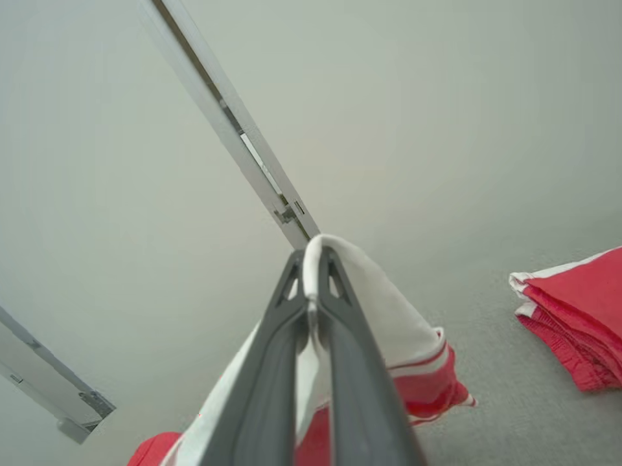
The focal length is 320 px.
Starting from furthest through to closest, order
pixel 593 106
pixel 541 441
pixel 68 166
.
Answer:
pixel 68 166 > pixel 593 106 > pixel 541 441

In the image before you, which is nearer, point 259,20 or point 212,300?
point 259,20

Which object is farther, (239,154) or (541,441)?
(239,154)

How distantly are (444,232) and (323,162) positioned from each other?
30.9 cm

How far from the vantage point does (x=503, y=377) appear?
29.9 centimetres

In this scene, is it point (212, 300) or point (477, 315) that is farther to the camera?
point (212, 300)

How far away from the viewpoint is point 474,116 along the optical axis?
0.61 meters

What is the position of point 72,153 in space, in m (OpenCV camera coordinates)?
(-0.547, -0.184, 0.705)

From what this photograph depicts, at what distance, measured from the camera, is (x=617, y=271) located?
0.965 ft

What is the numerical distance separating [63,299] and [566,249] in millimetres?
1191

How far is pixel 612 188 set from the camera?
639 millimetres

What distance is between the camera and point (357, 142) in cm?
65.0

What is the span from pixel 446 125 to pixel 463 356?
0.45 metres

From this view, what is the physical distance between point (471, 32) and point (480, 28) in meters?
0.01

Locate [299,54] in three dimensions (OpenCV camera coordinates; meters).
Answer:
(-0.022, -0.330, 0.587)

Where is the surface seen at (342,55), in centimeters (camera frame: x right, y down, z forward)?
(5.7, -32.5, 58.3)

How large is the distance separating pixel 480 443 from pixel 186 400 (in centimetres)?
42.2

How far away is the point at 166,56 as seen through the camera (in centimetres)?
60.3

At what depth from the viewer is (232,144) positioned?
0.67 m

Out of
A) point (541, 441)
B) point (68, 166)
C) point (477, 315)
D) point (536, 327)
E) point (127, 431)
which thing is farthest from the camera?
point (68, 166)

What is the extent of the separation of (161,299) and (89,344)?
0.36 metres

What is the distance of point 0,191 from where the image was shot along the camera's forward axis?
30.13 inches

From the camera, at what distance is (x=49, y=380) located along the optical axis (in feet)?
3.46
